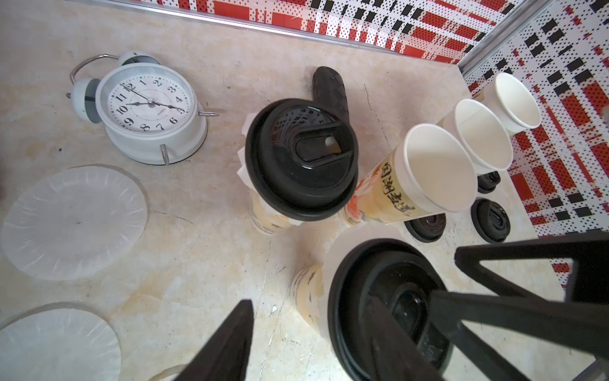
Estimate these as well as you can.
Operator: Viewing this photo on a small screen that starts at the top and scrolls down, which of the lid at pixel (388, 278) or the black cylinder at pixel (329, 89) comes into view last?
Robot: the lid
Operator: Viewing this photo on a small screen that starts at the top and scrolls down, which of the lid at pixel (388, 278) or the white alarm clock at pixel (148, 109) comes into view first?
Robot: the white alarm clock
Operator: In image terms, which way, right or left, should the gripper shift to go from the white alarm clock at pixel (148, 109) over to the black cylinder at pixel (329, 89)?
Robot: right
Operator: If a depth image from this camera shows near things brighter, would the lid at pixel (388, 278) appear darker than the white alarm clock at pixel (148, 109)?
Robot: no
